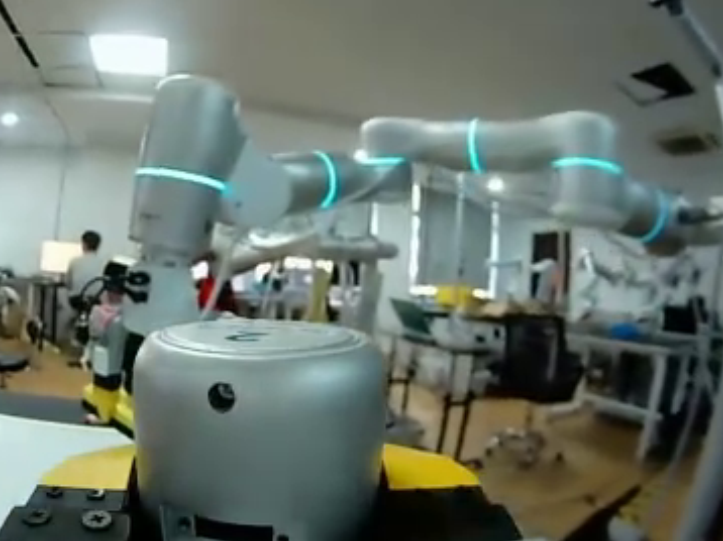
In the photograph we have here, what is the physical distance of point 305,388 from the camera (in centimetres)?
7.1

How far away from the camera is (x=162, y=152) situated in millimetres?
388

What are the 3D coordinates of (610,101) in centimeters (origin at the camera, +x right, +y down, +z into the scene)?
(226.3, -140.5, 308.0)

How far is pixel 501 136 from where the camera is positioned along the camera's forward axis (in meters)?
0.684

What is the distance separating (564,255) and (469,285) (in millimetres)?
1426

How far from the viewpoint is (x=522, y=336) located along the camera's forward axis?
2627 mm

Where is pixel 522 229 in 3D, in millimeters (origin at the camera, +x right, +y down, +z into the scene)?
(2143, -525, 5376)

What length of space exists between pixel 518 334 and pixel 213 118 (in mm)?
2602

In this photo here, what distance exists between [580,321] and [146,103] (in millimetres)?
4438

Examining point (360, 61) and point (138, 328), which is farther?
point (360, 61)

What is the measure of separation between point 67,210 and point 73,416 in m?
4.543

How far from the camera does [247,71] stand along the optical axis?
3141mm

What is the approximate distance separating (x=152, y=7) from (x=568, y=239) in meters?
5.315

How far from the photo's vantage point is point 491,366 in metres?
3.843

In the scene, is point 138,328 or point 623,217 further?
point 623,217

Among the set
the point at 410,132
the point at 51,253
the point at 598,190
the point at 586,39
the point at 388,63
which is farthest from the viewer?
the point at 51,253

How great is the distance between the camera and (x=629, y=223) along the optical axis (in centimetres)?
66.3

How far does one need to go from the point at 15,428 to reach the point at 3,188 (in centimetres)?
484.9

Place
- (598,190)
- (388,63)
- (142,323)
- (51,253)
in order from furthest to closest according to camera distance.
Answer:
(51,253), (388,63), (598,190), (142,323)

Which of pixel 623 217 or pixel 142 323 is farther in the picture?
pixel 623 217

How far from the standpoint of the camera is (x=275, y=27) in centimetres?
250.4

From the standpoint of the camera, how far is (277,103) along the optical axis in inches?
149.72

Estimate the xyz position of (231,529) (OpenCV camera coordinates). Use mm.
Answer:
(-22, 48, 66)
